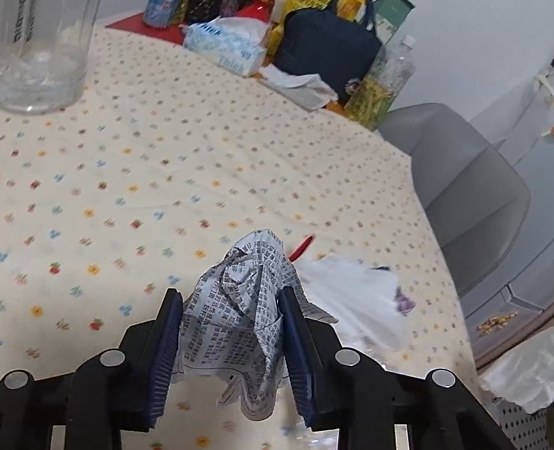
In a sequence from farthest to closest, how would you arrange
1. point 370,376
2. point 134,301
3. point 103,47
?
point 103,47 → point 134,301 → point 370,376

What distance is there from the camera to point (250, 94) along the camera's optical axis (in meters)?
0.501

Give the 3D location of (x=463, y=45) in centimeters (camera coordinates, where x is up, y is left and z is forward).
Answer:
(61.0, -68.7, 89.5)

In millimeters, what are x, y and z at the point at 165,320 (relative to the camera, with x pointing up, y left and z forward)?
(-28, 32, 90)

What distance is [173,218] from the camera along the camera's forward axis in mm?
249

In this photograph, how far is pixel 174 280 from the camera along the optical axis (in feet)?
0.698

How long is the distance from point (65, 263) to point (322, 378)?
7.00 inches

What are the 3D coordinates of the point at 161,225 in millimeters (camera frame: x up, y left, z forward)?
(0, 88, 239)

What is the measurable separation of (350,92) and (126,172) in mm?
585

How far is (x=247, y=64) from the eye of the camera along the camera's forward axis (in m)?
0.521

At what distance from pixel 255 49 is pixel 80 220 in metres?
0.452

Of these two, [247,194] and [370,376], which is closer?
[370,376]

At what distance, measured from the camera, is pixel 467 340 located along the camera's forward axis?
1.112 feet

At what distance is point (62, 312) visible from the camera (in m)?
0.156

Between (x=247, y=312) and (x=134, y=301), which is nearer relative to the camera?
(x=247, y=312)

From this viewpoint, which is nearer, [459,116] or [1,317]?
[1,317]

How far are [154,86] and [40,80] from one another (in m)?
0.170

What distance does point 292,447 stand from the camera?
0.170 meters

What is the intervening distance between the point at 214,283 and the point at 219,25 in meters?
0.564

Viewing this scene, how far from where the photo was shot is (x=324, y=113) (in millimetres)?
588

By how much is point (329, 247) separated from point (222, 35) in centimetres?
42.5

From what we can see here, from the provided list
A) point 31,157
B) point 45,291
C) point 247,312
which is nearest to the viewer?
point 247,312

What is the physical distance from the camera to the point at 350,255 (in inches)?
13.03
